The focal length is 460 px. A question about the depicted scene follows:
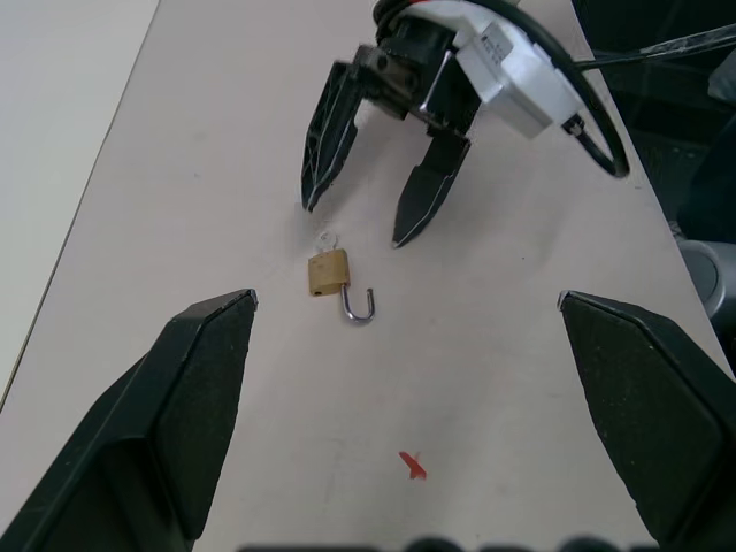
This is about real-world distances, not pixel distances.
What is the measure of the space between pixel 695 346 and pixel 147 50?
445mm

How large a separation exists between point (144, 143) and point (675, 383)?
0.35m

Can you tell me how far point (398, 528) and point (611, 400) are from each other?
0.14 metres

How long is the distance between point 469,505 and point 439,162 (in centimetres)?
17.4

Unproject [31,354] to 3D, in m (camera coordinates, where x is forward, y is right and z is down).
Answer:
(0.246, -0.184, 0.041)

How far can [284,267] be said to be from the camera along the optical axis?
0.26 metres

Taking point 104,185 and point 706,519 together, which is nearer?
point 706,519

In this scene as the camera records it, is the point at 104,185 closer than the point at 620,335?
No

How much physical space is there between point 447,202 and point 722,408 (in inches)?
8.99

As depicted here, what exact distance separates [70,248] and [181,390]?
26.9 centimetres

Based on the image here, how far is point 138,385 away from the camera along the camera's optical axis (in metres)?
0.07

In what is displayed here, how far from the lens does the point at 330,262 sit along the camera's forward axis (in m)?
0.26

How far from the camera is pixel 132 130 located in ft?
1.09

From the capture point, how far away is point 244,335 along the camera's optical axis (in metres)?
0.10

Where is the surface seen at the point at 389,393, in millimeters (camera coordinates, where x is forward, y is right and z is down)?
(223, 11, 56)

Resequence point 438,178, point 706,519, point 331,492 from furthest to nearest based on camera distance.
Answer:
1. point 438,178
2. point 331,492
3. point 706,519

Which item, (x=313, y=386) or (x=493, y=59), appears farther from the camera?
(x=313, y=386)

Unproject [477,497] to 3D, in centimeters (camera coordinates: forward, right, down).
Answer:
(19.7, 4.8, 9.5)

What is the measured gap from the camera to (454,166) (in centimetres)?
25.1

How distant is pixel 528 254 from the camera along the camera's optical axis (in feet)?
0.85

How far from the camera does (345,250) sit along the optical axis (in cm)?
26.7

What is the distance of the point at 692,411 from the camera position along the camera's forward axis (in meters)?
0.06

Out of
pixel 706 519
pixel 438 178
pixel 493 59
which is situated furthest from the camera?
pixel 438 178
